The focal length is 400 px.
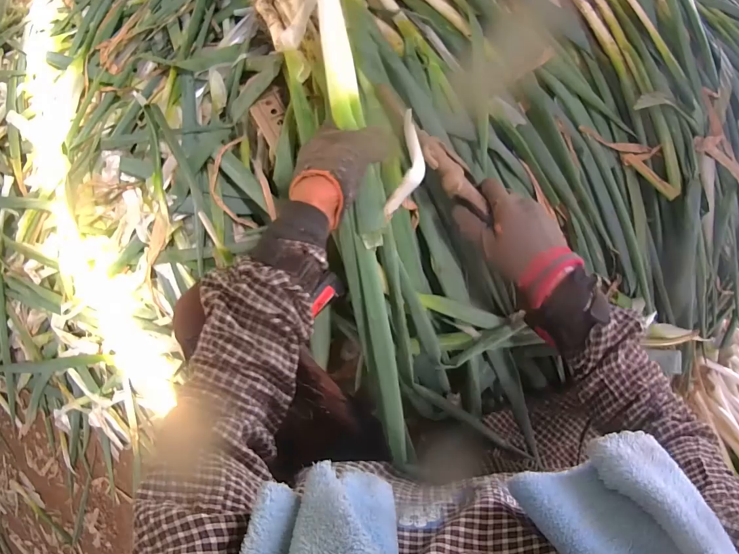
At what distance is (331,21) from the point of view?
1.264 feet

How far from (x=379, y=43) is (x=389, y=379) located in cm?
41.9

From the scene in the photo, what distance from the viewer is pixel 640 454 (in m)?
0.188

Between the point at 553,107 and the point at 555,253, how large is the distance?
9.47 inches

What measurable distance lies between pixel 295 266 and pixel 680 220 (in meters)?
0.549

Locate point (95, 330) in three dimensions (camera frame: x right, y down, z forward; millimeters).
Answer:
(-573, 121, 697)

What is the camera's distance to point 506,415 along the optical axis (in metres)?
0.476

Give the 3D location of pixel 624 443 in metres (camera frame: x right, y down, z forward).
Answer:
(0.160, 0.109, 0.202)

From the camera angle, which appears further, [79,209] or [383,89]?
[79,209]

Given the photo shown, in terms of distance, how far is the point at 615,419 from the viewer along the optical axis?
1.064ft

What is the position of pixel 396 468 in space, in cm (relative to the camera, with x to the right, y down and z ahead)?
(2.5, 17.9, 34.5)

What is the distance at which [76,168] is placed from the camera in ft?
1.926

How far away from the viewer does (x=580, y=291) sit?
0.341 metres

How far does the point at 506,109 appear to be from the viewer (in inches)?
18.45

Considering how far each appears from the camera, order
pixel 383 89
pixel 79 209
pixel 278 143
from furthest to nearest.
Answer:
pixel 79 209, pixel 278 143, pixel 383 89

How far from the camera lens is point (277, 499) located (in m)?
0.208

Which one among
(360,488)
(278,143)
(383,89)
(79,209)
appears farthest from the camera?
(79,209)

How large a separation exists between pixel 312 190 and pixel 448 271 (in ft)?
0.646

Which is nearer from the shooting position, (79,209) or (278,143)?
(278,143)

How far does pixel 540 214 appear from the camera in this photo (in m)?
0.382

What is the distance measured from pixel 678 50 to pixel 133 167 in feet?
3.235

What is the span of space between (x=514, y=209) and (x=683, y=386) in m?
0.528
